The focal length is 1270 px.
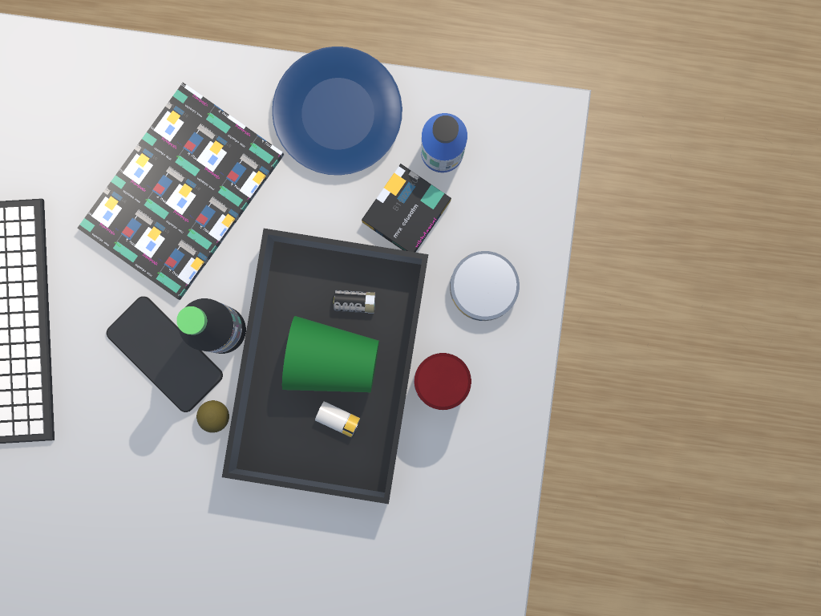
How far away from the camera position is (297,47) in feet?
7.309

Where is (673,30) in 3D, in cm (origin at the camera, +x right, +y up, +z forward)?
(46.2, 48.6, 223.1)

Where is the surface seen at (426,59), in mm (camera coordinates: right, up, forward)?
(29, 434, 2227)

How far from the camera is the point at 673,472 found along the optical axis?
218.4cm

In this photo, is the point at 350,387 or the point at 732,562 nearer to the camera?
the point at 350,387

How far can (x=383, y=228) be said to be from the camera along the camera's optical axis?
1.569m

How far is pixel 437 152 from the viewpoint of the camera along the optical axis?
1496 mm

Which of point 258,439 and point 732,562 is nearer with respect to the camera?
point 258,439

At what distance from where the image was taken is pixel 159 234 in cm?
157.9

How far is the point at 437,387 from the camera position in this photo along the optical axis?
1465 millimetres

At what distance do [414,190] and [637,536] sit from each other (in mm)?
894

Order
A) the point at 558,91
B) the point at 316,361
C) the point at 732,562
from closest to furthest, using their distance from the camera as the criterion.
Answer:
the point at 316,361, the point at 558,91, the point at 732,562

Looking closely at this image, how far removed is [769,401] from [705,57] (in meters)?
0.609

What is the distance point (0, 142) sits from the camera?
160.5 centimetres

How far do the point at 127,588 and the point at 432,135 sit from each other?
2.196 feet

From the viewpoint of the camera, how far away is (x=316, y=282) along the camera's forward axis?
159.2cm

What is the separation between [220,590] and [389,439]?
0.915 feet
